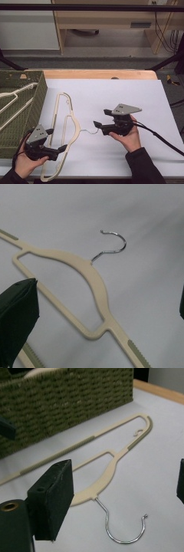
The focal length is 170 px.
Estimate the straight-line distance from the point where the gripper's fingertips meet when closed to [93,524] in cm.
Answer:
12.3

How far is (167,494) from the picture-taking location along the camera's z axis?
217mm

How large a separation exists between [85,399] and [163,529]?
29.1 centimetres

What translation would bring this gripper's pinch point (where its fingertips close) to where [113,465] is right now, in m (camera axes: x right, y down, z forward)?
(0.014, 0.003, 0.160)

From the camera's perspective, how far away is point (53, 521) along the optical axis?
0.248 feet

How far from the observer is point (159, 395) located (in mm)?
454

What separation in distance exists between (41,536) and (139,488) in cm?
18.1

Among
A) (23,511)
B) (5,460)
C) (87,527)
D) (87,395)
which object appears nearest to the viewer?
(23,511)

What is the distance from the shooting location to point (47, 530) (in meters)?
0.075

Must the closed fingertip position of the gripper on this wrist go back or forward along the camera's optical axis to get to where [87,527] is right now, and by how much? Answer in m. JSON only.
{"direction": "forward", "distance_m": 0.096}

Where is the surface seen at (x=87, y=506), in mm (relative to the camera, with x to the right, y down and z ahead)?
(-6, 63, 228)

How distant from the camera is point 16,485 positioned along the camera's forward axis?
0.281m

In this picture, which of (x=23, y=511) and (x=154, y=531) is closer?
(x=23, y=511)

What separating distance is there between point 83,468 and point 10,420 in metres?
0.155

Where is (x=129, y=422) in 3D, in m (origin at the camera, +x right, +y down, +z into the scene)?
(0.084, -0.082, 0.360)

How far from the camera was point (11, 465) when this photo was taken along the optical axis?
0.319 metres

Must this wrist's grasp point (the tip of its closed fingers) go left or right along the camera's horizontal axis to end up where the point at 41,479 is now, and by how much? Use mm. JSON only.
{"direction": "left", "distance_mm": 46}

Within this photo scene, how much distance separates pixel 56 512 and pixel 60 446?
0.266 m

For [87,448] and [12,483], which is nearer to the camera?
[12,483]

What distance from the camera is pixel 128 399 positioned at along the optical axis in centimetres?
41.9

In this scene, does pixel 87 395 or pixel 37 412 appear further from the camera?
pixel 87 395

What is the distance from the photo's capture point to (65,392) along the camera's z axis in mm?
332

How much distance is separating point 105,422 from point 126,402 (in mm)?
100

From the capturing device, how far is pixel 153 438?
308 mm

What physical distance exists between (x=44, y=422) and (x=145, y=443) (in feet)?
0.657

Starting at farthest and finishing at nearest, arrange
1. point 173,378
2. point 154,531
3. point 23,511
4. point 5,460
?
point 173,378, point 5,460, point 154,531, point 23,511

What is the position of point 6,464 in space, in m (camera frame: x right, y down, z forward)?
(-0.155, 0.008, 0.325)
